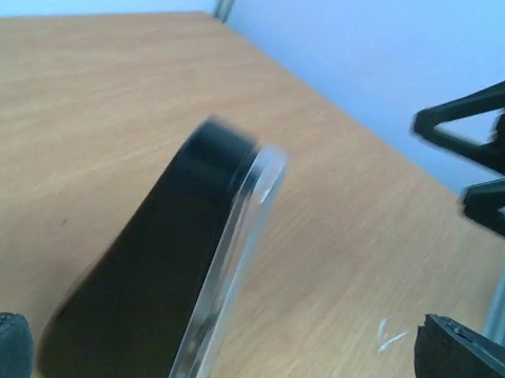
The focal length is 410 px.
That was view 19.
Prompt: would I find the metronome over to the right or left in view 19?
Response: Left

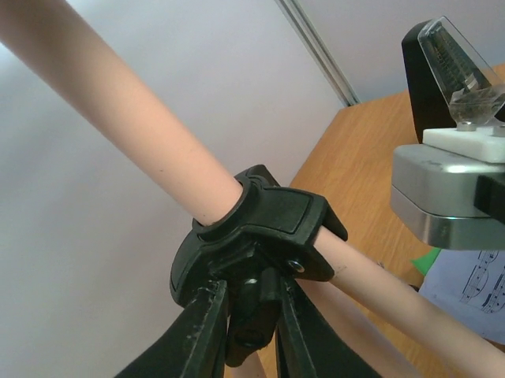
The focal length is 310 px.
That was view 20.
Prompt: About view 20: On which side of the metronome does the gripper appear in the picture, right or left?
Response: Left

